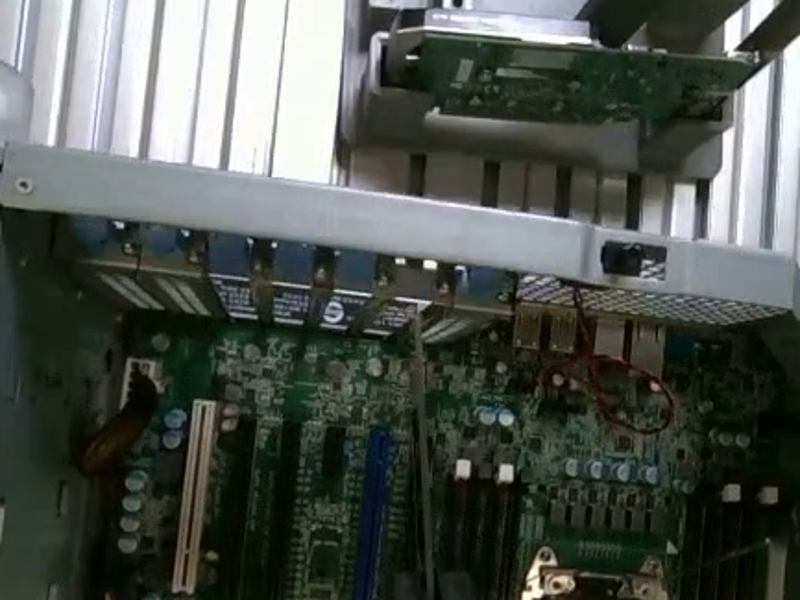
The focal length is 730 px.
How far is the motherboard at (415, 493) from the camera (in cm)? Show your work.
Physical size ≈ 28.5 cm
Endpoints: (105, 495), (691, 493)
Apparent size = √((691 − 105)² + (495 − 493)²) = 586 px
Distance from the camera = focal length × physical size ÷ apparent size = 730 × 28.5 ÷ 586 = 35.5 cm
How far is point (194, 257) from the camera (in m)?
0.232
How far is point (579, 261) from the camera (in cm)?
20.6
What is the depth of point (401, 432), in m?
0.351
